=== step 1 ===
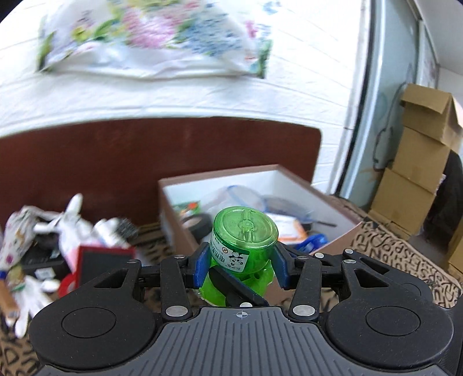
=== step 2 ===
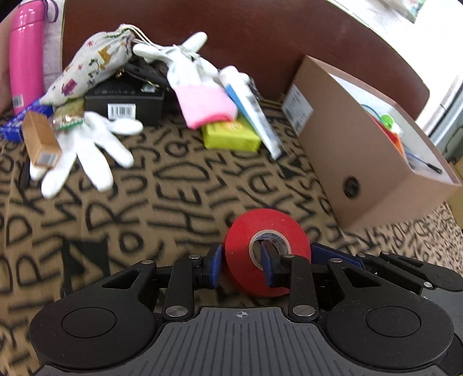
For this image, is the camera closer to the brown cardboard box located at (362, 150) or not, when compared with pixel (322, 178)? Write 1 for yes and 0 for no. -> 1
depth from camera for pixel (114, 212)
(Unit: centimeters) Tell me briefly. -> The camera depth at pixel (114, 212) is 16.2 cm.
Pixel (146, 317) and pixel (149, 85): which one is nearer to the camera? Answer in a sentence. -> Of pixel (146, 317) and pixel (149, 85), the shallower in depth is pixel (146, 317).
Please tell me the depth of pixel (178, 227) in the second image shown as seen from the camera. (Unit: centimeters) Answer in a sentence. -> The distance between the camera and pixel (178, 227) in the second image shown comes out to 17.5 cm.
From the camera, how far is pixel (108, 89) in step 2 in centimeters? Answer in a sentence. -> The distance from the camera to pixel (108, 89) in step 2 is 20.7 cm.
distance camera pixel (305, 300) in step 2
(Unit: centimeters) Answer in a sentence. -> Along the camera's viewing axis, pixel (305, 300) in step 2 is 6.6 cm out.
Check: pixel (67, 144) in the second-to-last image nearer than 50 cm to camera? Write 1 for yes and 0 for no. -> 1
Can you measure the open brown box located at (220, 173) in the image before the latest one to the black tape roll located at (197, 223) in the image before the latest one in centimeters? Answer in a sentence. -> The actual distance between the open brown box located at (220, 173) in the image before the latest one and the black tape roll located at (197, 223) in the image before the latest one is close to 13.2 cm.
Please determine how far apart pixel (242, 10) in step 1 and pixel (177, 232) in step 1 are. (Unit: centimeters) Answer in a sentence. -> distance from pixel (242, 10) in step 1 to pixel (177, 232) in step 1 is roughly 41.0 cm
